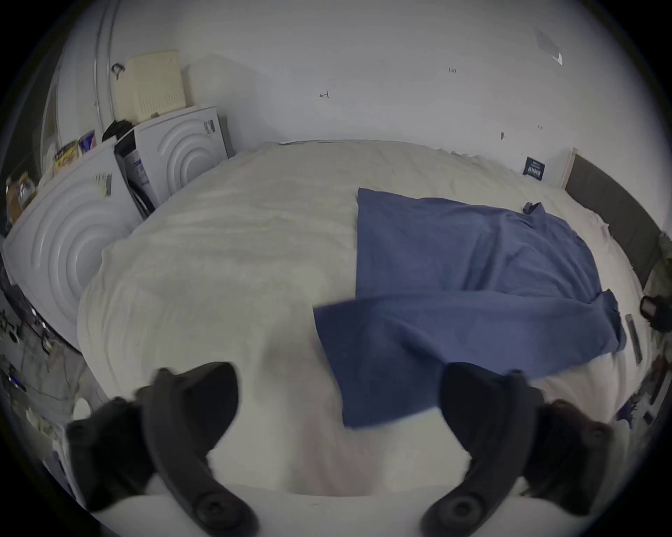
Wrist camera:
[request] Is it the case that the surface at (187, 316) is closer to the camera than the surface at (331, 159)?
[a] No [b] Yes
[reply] [b] Yes
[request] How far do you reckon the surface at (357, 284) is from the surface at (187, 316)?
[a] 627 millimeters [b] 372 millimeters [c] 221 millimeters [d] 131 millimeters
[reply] [c] 221 millimeters
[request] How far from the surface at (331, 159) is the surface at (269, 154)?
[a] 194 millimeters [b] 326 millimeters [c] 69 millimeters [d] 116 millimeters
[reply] [b] 326 millimeters
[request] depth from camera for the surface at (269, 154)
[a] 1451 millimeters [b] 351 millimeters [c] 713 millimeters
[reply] [c] 713 millimeters
